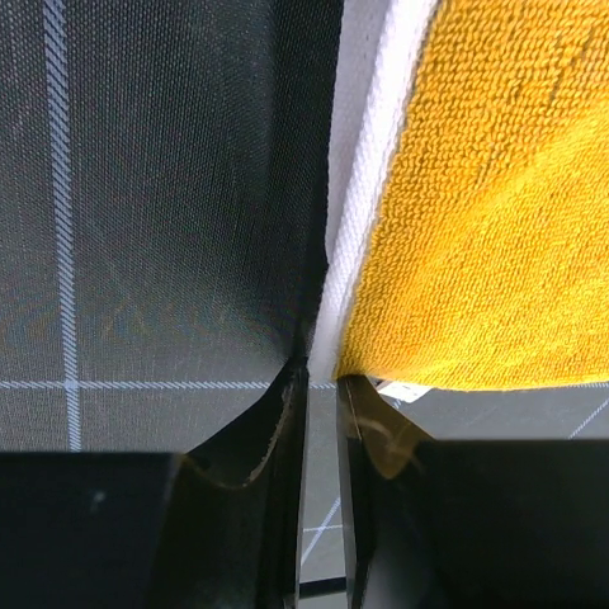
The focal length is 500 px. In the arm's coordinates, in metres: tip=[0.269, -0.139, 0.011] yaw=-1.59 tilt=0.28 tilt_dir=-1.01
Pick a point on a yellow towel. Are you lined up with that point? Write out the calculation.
Yellow towel: pixel (552, 246)
Spot straight below the gripper: (318, 360)
Offset right in the picture ≈ 0.055 m
Offset up in the picture ≈ 0.044 m
Picture right, in the arm's axes = (cos(yaw), sin(yaw)) = (cos(-1.59), sin(-1.59)) = (-0.019, -1.000)
Picture up, in the arm's axes = (-sin(yaw), cos(yaw)) = (1.000, -0.019)
Move = offset right · picture right + offset up · picture up = 0.055 · (-0.019, -1.000) + 0.044 · (1.000, -0.019) = (0.043, -0.056) m
Goal = tip + move = (0.269, -0.139) + (0.043, -0.056) = (0.312, -0.195) m
Distance to move = √(0.043² + (-0.056)²) = 0.071 m
Lined up (within 0.02 m)? 0.071 ≥ 0.02, so no
